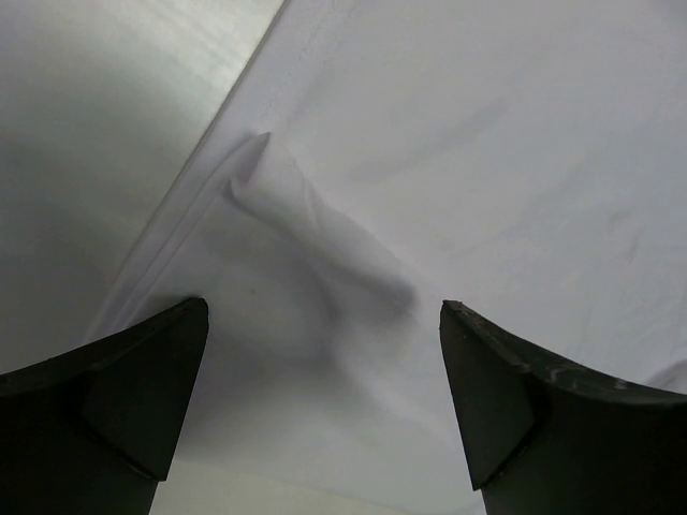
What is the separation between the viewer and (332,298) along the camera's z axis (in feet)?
0.566

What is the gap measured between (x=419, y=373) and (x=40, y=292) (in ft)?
0.532

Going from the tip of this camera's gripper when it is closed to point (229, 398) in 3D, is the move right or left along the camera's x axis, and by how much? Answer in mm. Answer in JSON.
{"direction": "left", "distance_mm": 38}

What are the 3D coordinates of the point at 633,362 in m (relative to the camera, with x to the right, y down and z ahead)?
(0.212, 0.071, 0.295)

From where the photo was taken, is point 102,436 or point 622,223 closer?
point 102,436

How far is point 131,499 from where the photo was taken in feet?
0.324

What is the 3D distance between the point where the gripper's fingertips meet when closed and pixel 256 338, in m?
0.033

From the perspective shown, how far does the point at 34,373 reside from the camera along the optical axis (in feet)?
0.267

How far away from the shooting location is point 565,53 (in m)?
0.174

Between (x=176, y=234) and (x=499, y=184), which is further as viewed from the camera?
(x=499, y=184)

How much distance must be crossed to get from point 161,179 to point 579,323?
0.789 ft

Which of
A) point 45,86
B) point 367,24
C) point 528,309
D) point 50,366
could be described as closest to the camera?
point 50,366

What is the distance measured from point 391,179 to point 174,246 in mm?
83

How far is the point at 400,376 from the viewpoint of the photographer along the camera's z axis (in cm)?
20.5

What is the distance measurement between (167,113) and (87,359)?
0.074 m

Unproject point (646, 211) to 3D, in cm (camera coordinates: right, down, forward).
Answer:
(17.7, -2.8, 23.7)

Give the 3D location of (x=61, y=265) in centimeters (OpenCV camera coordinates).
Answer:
(-8.4, 0.1, 12.8)

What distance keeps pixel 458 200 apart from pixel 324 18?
0.089 m

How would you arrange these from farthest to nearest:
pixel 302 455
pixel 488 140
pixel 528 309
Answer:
pixel 528 309 → pixel 302 455 → pixel 488 140

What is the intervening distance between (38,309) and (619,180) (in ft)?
0.863

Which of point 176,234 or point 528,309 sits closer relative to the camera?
point 176,234

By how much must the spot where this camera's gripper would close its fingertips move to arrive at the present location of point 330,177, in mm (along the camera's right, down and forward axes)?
(3, -47, 3)

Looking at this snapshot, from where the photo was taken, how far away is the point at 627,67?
0.191m

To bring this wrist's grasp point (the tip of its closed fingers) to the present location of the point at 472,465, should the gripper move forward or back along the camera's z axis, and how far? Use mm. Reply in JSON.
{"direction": "back", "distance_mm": 37}

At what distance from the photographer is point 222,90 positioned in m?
0.128

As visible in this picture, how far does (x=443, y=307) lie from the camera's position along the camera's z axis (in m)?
0.146

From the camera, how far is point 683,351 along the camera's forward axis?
32.0cm
